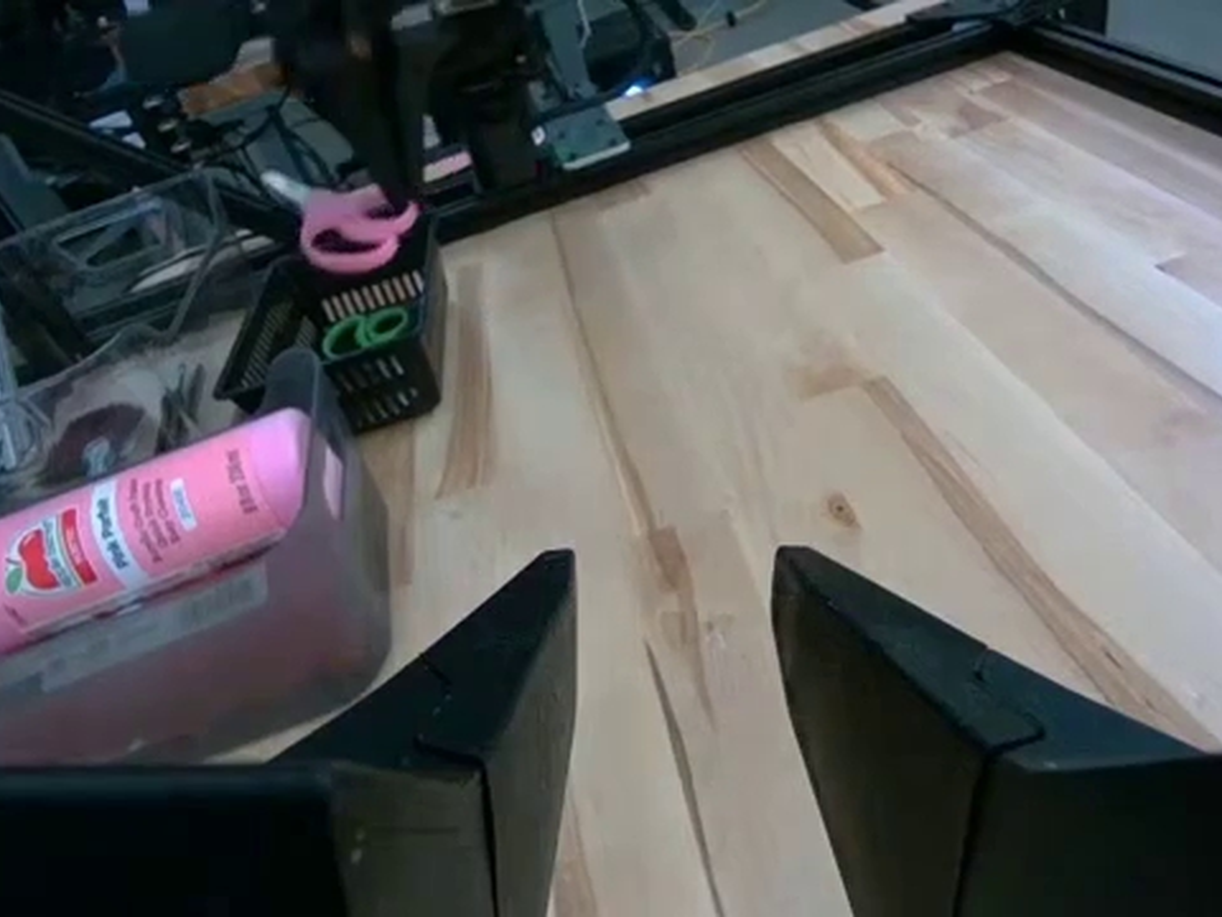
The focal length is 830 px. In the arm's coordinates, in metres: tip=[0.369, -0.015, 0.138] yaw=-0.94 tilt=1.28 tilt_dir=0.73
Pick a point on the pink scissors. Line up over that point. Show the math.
Pink scissors: pixel (355, 233)
Where the gripper would land: below the image
Error right in the image: about -0.157 m
Error up in the image: about 0.315 m
Image right, in the arm's axes = (cos(yaw), sin(yaw)) = (cos(-0.94), sin(-0.94)) = (0.590, -0.808)
Image up, in the arm's axes = (-sin(yaw), cos(yaw)) = (0.808, 0.590)
Move = error right * image right + error up * image up = -0.157 * (0.590, -0.808) + 0.315 * (0.808, 0.590) = (0.162, 0.313) m
Target = tip + move = (0.369, -0.015) + (0.162, 0.313) = (0.531, 0.298) m
Distance to move = sqrt(0.162^2 + 0.313^2) = 0.352 m
Lined up before the move (within 0.02 m)? 0.352 >= 0.02, so no
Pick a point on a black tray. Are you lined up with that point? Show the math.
Black tray: pixel (375, 383)
Where the gripper would land: below the image
Error right in the image: about -0.171 m
Error up in the image: about 0.281 m
Image right, in the arm's axes = (cos(yaw), sin(yaw)) = (cos(-0.94), sin(-0.94)) = (0.590, -0.808)
Image up, in the arm's axes = (-sin(yaw), cos(yaw)) = (0.808, 0.590)
Move = error right * image right + error up * image up = -0.171 * (0.590, -0.808) + 0.281 * (0.808, 0.590) = (0.126, 0.304) m
Target = tip + move = (0.369, -0.015) + (0.126, 0.304) = (0.495, 0.289) m
Distance to move = sqrt(0.126^2 + 0.304^2) = 0.329 m
Lined up (within 0.02 m)? 0.329 >= 0.02, so no
